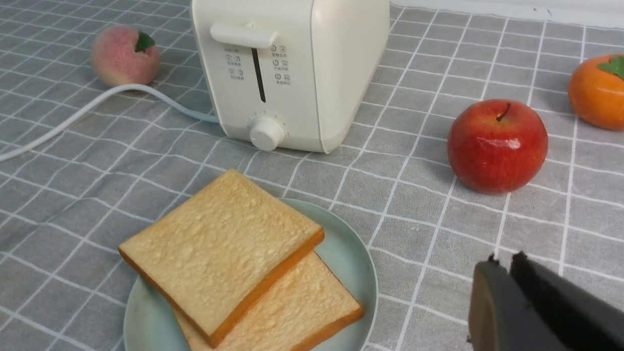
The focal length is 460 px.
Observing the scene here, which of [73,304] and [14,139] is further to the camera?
[14,139]

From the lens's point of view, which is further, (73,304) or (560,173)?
(560,173)

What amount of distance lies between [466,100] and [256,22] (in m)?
0.264

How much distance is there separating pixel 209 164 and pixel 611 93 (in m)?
0.395

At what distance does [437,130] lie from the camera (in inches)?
19.06

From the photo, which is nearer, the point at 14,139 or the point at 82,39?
the point at 14,139

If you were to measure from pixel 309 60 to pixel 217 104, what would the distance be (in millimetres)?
116

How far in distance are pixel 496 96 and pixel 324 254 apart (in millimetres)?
285

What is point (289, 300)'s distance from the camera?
13.34 inches

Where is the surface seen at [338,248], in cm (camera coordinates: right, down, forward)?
(2.2, 6.1, 38.0)

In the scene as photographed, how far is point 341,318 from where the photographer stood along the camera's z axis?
1.065 ft

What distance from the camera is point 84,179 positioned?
489 mm

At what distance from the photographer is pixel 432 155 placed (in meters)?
0.458

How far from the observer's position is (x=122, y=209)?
45.0cm

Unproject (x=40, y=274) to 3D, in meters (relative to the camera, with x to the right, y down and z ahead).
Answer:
(-0.235, 0.086, 0.405)

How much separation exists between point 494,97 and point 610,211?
0.596 ft

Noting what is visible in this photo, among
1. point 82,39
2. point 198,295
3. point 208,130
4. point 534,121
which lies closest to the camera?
point 198,295

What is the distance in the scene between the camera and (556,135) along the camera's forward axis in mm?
460

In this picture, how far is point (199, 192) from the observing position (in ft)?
1.315

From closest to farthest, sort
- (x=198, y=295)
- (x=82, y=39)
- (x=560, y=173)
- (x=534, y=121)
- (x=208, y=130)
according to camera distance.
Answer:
(x=198, y=295) < (x=534, y=121) < (x=560, y=173) < (x=208, y=130) < (x=82, y=39)

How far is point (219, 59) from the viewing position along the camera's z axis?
0.407 metres

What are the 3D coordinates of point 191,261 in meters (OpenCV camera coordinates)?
(-0.091, 0.065, 0.350)

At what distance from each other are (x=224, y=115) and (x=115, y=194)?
0.134 metres
